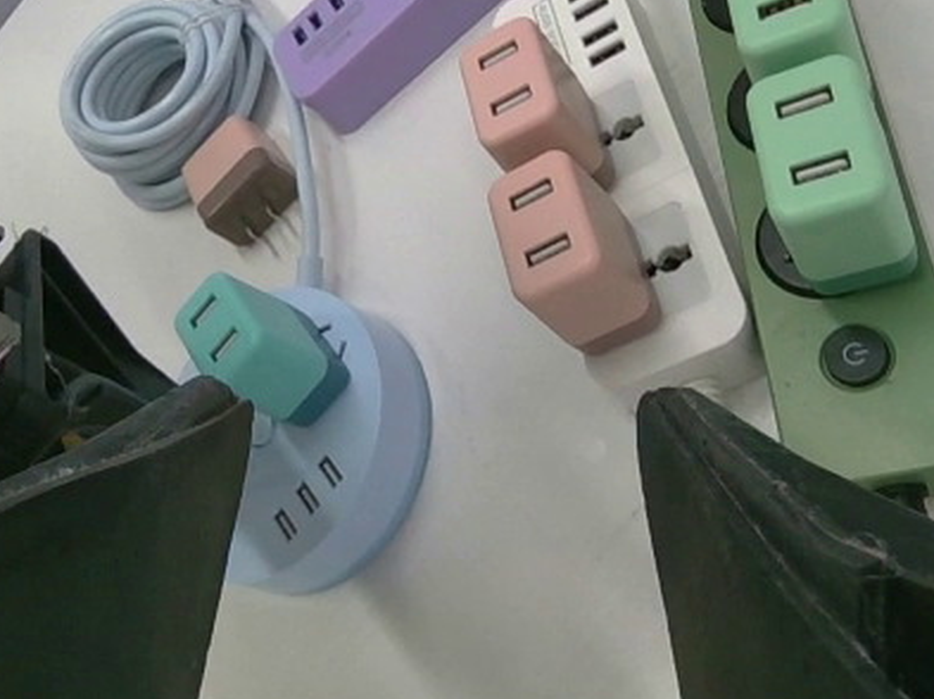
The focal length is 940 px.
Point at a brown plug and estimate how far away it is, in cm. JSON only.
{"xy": [243, 186], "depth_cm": 39.4}
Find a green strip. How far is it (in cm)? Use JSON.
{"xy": [878, 367], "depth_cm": 22.4}
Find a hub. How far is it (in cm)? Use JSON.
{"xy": [355, 462], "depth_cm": 30.3}
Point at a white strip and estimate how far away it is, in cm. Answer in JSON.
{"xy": [680, 231], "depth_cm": 26.6}
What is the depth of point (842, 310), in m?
0.23
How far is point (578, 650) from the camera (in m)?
0.27
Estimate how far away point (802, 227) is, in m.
0.20
